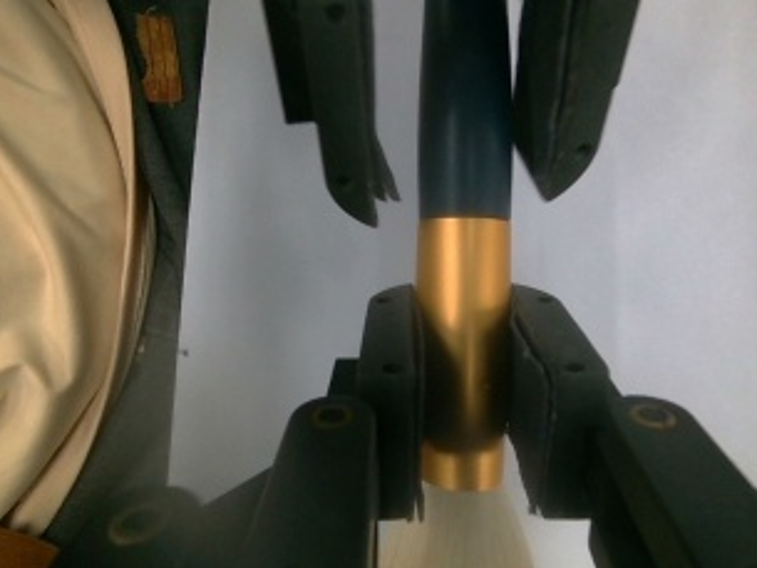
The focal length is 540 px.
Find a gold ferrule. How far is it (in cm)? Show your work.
Position in the image: (465, 244)
Edges: (464, 219), (464, 489)
Size in pixels = 489 - 219 = 270 px
Real size ~ 4.0 cm
Depth = focal length * real size / size in pixels = 540 * 4.0 / 270 = 8.0 cm
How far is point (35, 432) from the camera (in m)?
0.23
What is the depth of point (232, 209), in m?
0.16
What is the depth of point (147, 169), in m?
0.26
